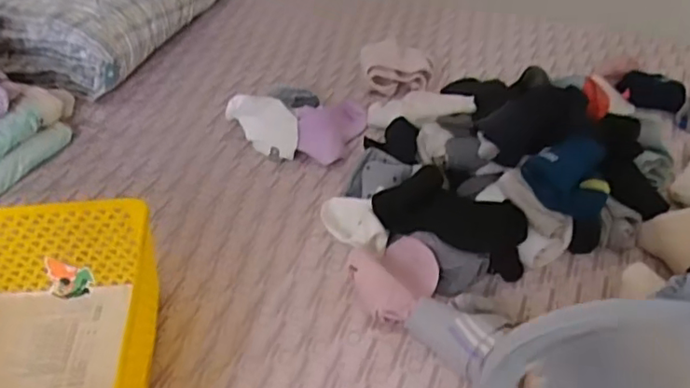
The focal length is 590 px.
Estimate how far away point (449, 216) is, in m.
0.63
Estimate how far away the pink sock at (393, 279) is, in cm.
62.1
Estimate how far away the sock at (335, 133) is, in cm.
81.4
